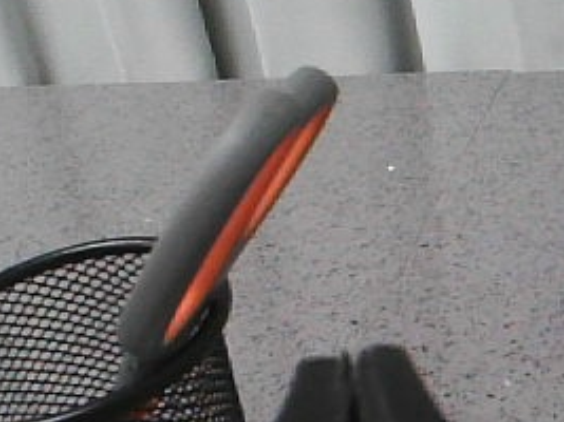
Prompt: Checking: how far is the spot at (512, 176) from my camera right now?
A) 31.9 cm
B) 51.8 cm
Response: B

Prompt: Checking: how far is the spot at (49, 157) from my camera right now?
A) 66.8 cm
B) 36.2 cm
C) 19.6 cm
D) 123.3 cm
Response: A

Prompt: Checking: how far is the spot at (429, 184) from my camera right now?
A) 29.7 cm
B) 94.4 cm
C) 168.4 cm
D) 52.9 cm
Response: D

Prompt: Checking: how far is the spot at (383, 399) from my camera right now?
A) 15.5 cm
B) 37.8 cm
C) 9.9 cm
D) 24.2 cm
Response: C

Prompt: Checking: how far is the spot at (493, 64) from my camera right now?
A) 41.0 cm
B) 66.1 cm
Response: B

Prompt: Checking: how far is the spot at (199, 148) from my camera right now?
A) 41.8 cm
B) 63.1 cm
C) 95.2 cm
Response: B

